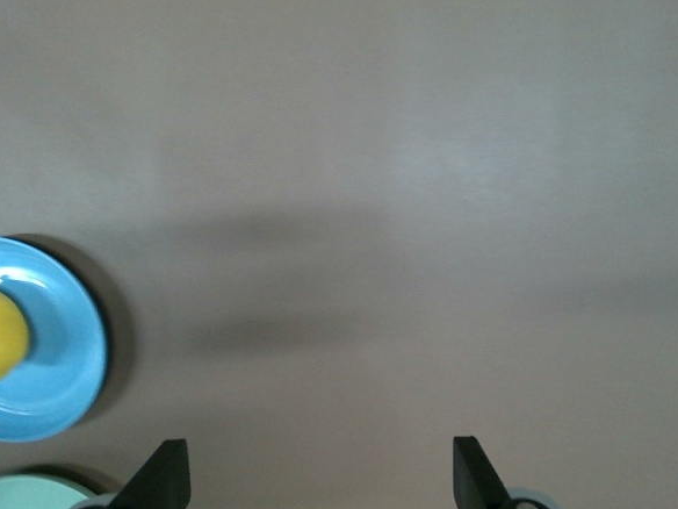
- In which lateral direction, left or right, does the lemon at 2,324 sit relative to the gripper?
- Left
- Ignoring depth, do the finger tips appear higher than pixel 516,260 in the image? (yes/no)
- No
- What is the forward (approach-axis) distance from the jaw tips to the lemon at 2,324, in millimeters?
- 236 millimeters
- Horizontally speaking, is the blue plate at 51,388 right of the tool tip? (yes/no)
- No
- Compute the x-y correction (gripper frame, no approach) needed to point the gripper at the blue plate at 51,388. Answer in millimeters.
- 281 millimeters to the left, 78 millimeters down
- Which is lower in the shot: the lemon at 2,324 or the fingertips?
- The fingertips
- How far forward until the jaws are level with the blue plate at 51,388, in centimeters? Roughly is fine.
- 27 centimeters
